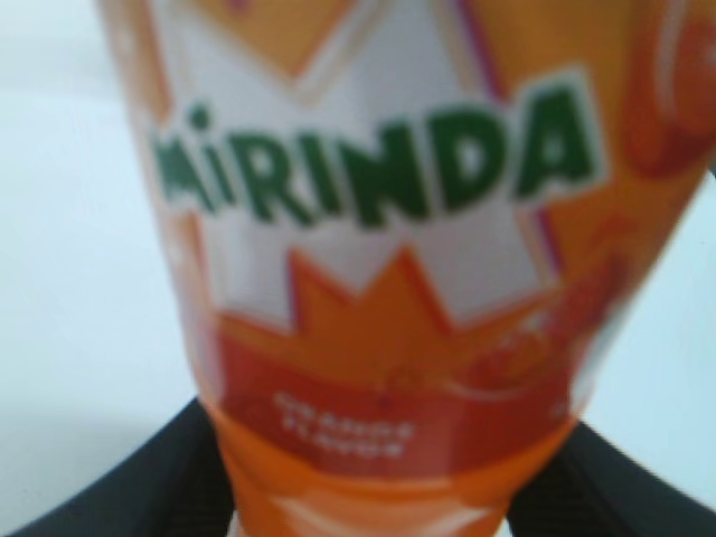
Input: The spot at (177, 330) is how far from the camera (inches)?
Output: 7.6
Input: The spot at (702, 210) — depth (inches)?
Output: 9.9
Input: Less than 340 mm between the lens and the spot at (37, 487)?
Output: Yes
